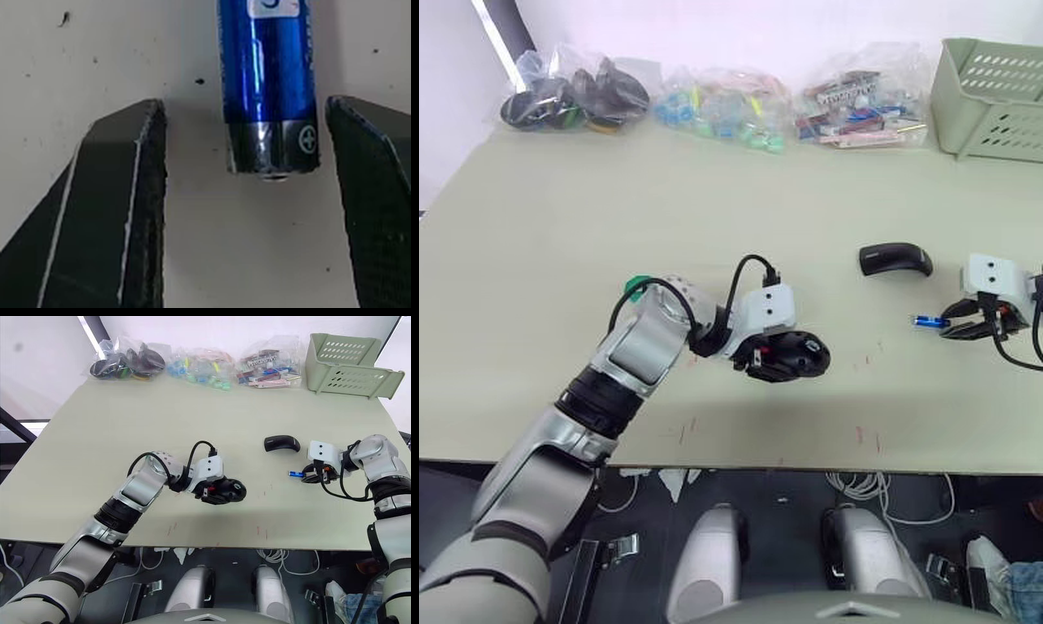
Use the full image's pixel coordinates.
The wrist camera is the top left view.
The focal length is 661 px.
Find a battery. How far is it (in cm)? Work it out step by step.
Pixel: (264, 7)
Opposite edges: (219, 15), (306, 9)
Size in pixels = √((306 - 219)² + (15 - 9)²) = 87 px
Actual size ≈ 1.3 cm
Distance from the camera = focal length × actual size / size in pixels = 661 × 1.3 / 87 = 9.9 cm
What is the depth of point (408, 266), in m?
0.07
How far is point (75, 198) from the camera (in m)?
0.07
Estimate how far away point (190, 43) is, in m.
0.10
